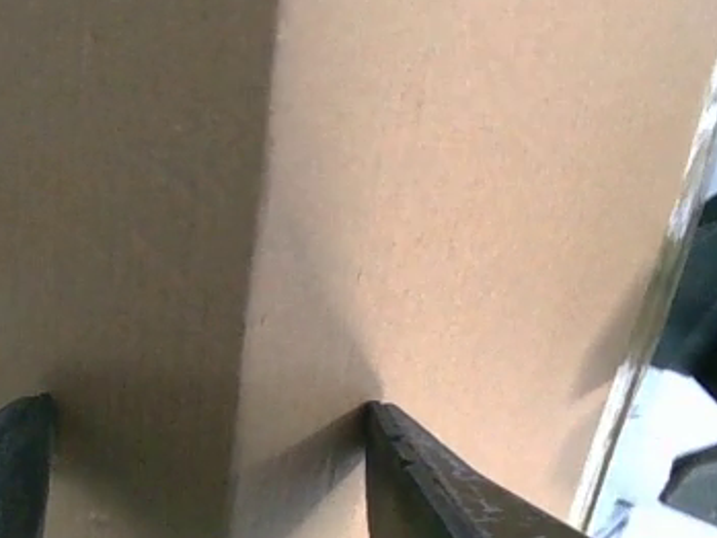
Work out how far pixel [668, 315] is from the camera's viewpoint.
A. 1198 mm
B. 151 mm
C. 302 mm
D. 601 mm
C. 302 mm

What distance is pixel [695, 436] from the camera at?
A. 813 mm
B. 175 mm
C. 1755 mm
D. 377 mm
A. 813 mm

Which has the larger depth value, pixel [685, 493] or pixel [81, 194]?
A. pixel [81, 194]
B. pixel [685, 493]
B. pixel [685, 493]

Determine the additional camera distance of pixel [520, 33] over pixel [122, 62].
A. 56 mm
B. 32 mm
B. 32 mm

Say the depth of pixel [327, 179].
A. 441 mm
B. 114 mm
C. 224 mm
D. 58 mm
B. 114 mm

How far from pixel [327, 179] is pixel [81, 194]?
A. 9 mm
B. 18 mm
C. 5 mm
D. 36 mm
D. 36 mm

